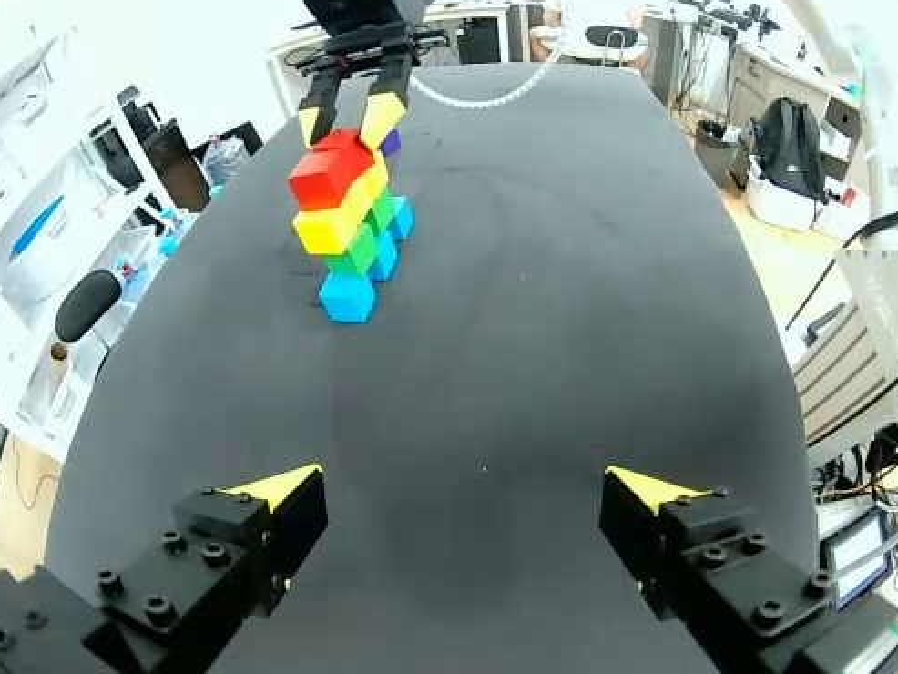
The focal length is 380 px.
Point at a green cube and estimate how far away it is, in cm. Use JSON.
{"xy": [357, 259], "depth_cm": 26.8}
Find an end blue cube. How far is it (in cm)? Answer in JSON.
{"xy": [401, 224], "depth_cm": 33.4}
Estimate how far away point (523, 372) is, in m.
0.252
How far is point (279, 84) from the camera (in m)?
2.306
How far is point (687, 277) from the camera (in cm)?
28.3
